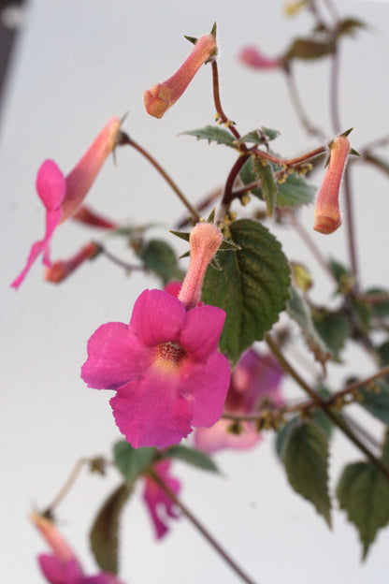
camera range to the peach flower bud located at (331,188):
15 centimetres
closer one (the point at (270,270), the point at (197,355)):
the point at (197,355)
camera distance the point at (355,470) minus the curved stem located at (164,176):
5 centimetres
